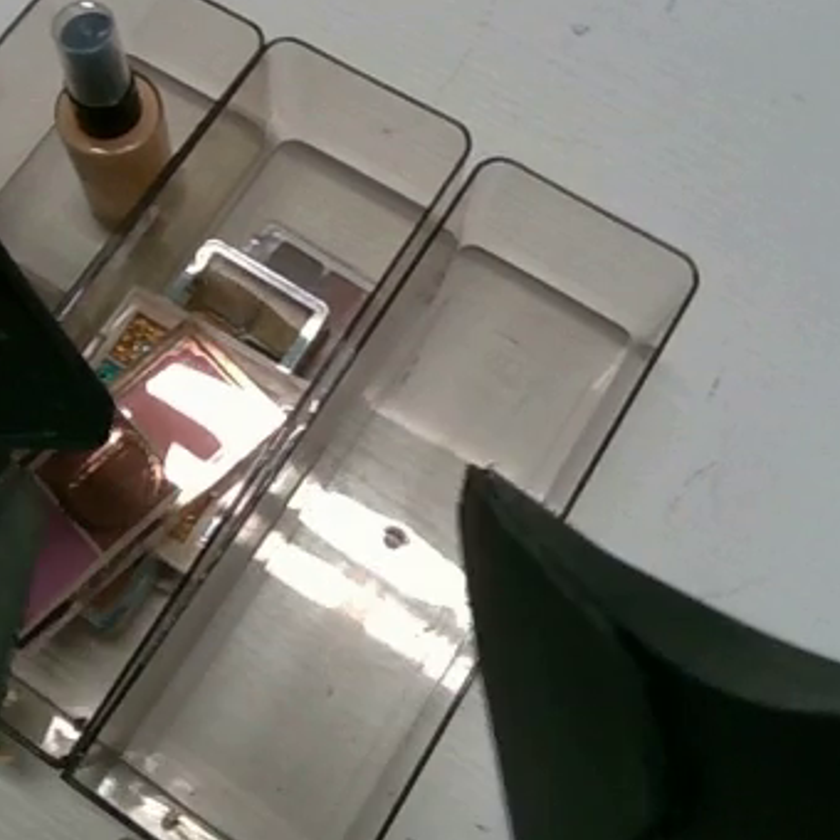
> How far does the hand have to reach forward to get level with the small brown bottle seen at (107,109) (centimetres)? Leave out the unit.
17.9
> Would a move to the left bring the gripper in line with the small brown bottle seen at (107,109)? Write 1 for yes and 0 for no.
1
